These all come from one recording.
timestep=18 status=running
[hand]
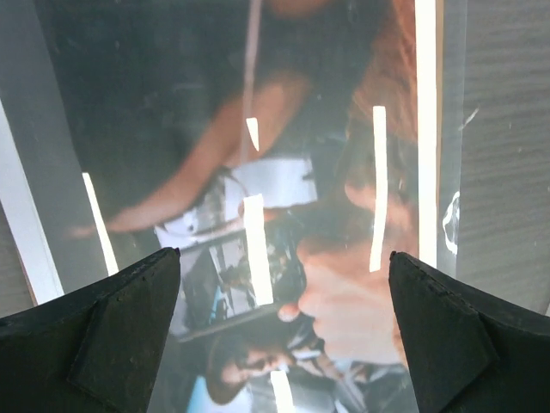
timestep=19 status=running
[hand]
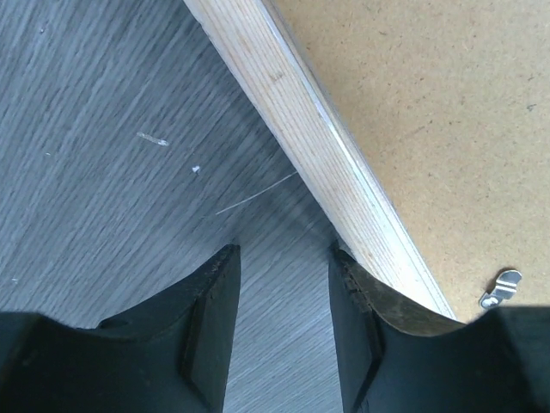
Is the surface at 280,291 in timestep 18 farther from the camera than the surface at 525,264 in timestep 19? Yes.
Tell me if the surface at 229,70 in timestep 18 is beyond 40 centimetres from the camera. No.
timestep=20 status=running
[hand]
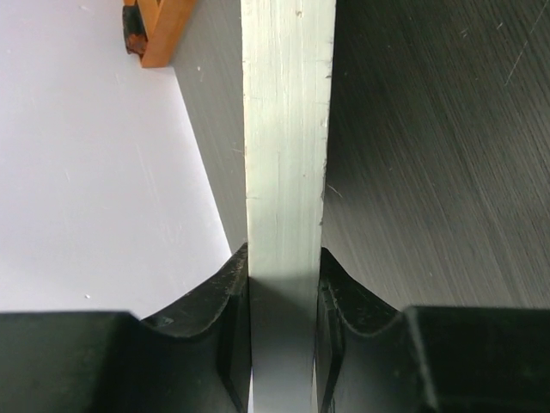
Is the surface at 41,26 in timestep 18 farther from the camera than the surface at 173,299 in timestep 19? Yes.
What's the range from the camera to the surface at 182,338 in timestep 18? Approximately 27.8 centimetres.
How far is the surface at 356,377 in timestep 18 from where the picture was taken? Approximately 32.4 centimetres.
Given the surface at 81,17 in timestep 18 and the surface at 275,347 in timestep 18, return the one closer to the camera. The surface at 81,17 in timestep 18.
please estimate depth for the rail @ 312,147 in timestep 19 Approximately 11.7 centimetres.
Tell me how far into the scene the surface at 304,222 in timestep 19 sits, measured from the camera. Approximately 14.4 centimetres.
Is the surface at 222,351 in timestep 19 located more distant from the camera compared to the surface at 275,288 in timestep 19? No.
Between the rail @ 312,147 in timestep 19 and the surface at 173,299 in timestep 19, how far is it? Approximately 6.1 centimetres.
